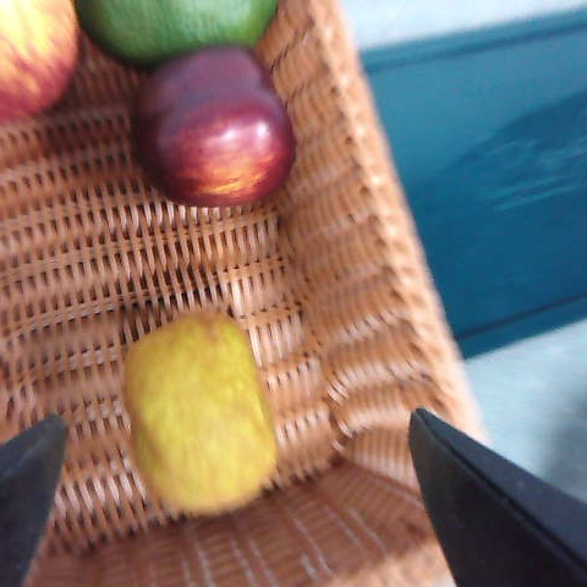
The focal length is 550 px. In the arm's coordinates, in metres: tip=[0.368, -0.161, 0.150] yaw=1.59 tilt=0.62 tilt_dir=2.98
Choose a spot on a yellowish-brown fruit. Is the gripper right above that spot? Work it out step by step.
Yellowish-brown fruit: pixel (199, 415)
Spot straight below the gripper: (217, 431)
Error right in the picture ≈ -0.006 m
Error up in the picture ≈ 0.006 m
Picture right, in the arm's axes = (cos(yaw), sin(yaw)) = (cos(1.59), sin(1.59)) = (-0.019, 1.000)
Picture up, in the arm's axes = (-sin(yaw), cos(yaw)) = (-1.000, -0.019)
Move = error right × picture right + error up × picture up = -0.006 × (-0.019, 1.000) + 0.006 × (-1.000, -0.019) = (-0.006, -0.006) m
New position = tip + move = (0.368, -0.161) + (-0.006, -0.006) = (0.362, -0.167) m
Length of the move = √((-0.006)² + (-0.006)²) = 0.008 m
Lined up (within 0.02 m)? 0.008 < 0.02, so yes
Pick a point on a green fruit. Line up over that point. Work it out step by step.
Green fruit: pixel (175, 22)
Spot straight below the gripper: (217, 431)
Error right in the picture ≈ -0.017 m
Error up in the picture ≈ 0.156 m
Picture right, in the arm's axes = (cos(yaw), sin(yaw)) = (cos(1.59), sin(1.59)) = (-0.019, 1.000)
Picture up, in the arm's axes = (-sin(yaw), cos(yaw)) = (-1.000, -0.019)
Move = error right × picture right + error up × picture up = -0.017 × (-0.019, 1.000) + 0.156 × (-1.000, -0.019) = (-0.156, -0.020) m
New position = tip + move = (0.368, -0.161) + (-0.156, -0.020) = (0.212, -0.181) m
Length of the move = √((-0.156)² + (-0.020)²) = 0.157 m
Lined up already (within 0.02 m)? 0.157 ≥ 0.02, so no
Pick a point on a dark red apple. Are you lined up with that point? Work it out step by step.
Dark red apple: pixel (215, 126)
Spot straight below the gripper: (217, 431)
Error right in the picture ≈ -0.002 m
Error up in the picture ≈ 0.108 m
Picture right, in the arm's axes = (cos(yaw), sin(yaw)) = (cos(1.59), sin(1.59)) = (-0.019, 1.000)
Picture up, in the arm's axes = (-sin(yaw), cos(yaw)) = (-1.000, -0.019)
Move = error right × picture right + error up × picture up = -0.002 × (-0.019, 1.000) + 0.108 × (-1.000, -0.019) = (-0.108, -0.004) m
New position = tip + move = (0.368, -0.161) + (-0.108, -0.004) = (0.260, -0.165) m
Length of the move = √((-0.108)² + (-0.004)²) = 0.108 m
Lined up (within 0.02 m)? 0.108 ≥ 0.02, so no
